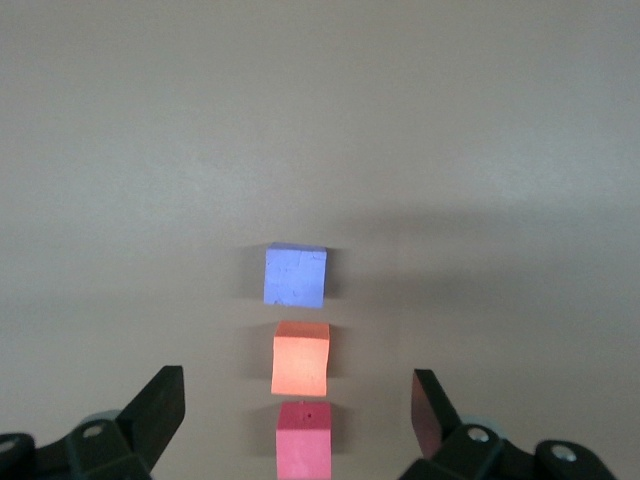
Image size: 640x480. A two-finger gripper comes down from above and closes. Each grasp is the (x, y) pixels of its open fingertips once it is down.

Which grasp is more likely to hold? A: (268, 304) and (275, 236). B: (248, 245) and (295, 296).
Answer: A

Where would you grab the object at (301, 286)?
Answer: [[259, 270], [333, 275]]

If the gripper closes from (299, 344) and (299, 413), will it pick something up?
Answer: No

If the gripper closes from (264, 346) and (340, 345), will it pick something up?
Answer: Yes

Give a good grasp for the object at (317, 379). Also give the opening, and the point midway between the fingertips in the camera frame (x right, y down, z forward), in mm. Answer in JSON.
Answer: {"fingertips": [[267, 353], [335, 357]], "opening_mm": 78, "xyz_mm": [-25, 127, 442]}

